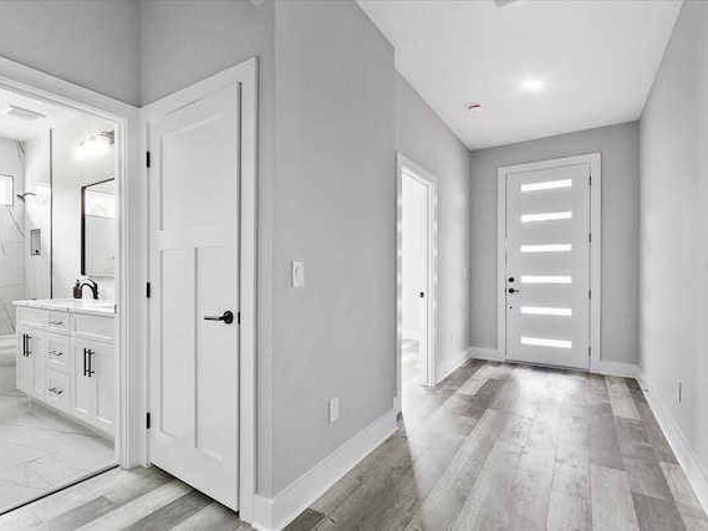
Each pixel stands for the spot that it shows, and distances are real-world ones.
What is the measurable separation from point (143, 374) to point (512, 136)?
4379mm

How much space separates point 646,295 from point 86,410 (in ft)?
15.5

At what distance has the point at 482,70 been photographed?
122 inches

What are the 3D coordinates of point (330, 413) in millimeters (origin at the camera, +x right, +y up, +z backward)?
(-126, -786, -2082)

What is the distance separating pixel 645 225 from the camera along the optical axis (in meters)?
3.69

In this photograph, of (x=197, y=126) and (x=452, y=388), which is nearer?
(x=197, y=126)

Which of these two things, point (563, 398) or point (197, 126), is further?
point (563, 398)

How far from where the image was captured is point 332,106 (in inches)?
84.2

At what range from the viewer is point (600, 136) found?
432 cm

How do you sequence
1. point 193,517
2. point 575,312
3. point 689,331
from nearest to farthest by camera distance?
point 193,517
point 689,331
point 575,312

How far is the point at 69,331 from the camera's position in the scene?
2.84 m

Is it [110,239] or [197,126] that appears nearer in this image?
[197,126]

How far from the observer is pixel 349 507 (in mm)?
1861

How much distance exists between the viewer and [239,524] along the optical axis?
175cm

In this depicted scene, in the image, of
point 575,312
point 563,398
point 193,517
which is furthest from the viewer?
point 575,312

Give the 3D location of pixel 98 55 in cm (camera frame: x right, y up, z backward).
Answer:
(-137, 113, -210)

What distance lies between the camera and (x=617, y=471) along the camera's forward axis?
2.20 meters

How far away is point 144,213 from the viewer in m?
2.25

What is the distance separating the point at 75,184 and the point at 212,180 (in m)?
2.85

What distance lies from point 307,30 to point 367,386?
201 cm

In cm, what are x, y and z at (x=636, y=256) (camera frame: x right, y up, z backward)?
(296, 9, -411)

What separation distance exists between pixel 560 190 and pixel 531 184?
1.05ft

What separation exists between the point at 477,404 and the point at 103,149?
399cm
